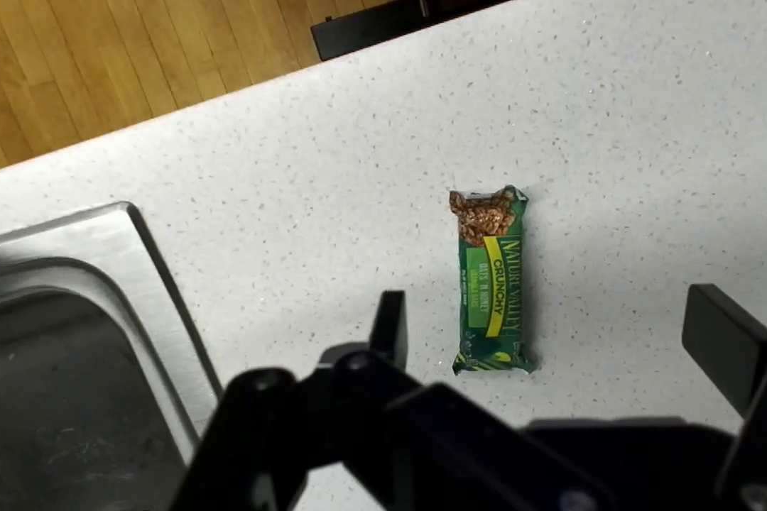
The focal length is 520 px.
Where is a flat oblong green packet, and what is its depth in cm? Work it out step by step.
Pixel: (491, 284)
Edge pixels: (487, 194), (493, 370)
Size in pixels = √((493 - 487)² + (370 - 194)²) = 176 px
Real size ≈ 11.6 cm
Depth = focal length · real size / size in pixels = 520 · 11.6 / 176 = 34.3 cm
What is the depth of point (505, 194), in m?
0.321
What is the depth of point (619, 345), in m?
0.361
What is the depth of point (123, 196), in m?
0.337
